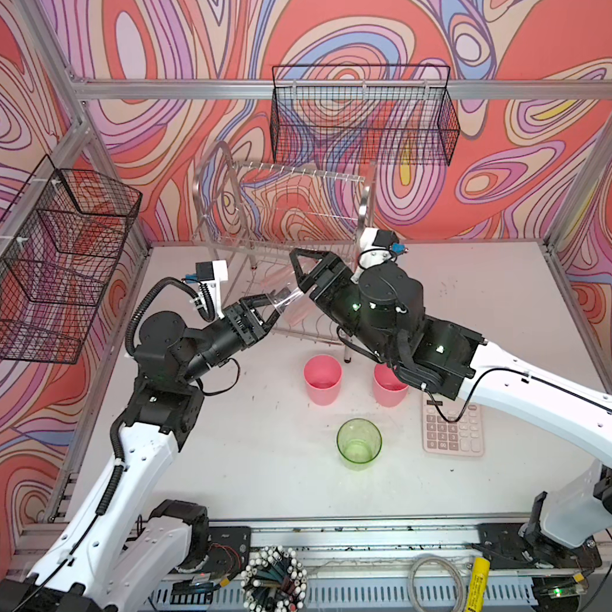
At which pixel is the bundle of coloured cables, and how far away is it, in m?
(275, 573), 0.602 m
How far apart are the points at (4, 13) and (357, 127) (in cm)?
69.9
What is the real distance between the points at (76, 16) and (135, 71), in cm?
13.1
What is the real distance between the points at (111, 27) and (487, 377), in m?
0.940
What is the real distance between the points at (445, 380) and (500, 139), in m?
0.787
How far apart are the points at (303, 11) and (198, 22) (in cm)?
21.0
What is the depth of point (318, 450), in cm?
87.8
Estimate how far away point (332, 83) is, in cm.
91.5
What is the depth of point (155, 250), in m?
1.237
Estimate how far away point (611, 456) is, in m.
0.432
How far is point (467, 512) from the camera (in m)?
0.796
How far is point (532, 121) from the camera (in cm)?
102.4
